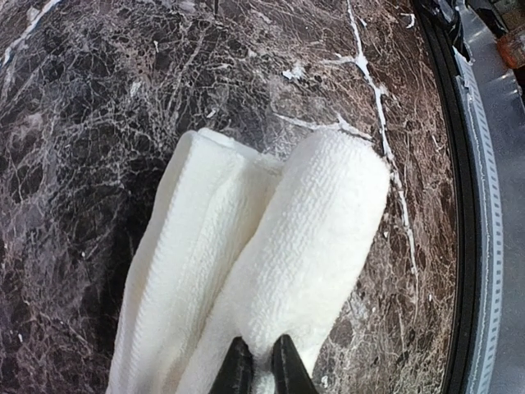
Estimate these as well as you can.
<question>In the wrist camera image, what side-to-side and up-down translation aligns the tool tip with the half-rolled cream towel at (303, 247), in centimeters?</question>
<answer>About 1.2 centimeters right and 3.9 centimeters up.</answer>
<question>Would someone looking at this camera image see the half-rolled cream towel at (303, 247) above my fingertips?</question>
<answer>Yes.</answer>
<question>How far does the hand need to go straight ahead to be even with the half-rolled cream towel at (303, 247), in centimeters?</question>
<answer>About 0.8 centimeters along the axis.</answer>
